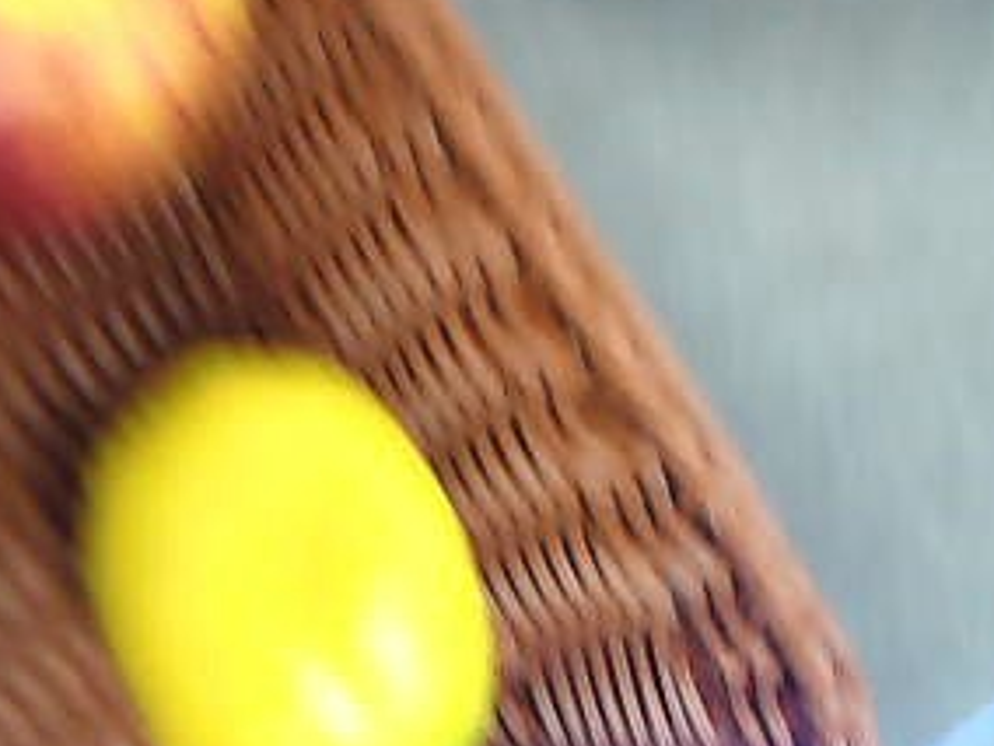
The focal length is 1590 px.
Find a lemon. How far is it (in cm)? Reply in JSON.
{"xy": [285, 593], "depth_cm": 22.4}
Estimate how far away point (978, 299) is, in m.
0.35
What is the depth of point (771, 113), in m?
0.34
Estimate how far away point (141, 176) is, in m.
0.23
